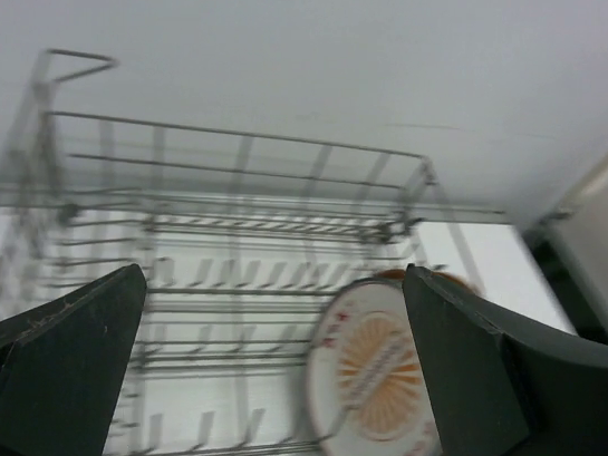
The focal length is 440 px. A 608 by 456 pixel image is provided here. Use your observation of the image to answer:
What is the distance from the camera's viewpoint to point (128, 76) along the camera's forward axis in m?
0.538

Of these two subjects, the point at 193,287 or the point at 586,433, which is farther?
the point at 193,287

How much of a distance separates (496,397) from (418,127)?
673 mm

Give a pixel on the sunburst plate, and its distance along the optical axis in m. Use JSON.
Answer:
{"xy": [378, 382], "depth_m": 0.457}

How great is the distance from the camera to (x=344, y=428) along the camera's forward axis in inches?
18.39

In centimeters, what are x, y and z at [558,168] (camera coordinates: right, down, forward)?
(51.1, -11.9, 88.6)

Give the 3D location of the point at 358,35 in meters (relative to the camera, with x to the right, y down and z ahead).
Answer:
(0.070, -0.248, 0.559)

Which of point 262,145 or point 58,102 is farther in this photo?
point 262,145

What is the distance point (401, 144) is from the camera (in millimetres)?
737

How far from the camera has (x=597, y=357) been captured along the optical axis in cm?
7.1

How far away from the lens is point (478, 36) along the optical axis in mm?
597

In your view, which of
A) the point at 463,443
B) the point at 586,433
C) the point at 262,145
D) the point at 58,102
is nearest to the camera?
the point at 586,433

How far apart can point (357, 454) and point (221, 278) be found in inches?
10.94

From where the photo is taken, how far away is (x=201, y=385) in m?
0.504

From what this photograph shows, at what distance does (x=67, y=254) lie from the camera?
559 mm

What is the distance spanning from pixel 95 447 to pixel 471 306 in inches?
4.03

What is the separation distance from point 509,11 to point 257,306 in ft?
1.683

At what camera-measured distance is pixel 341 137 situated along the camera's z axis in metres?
0.697
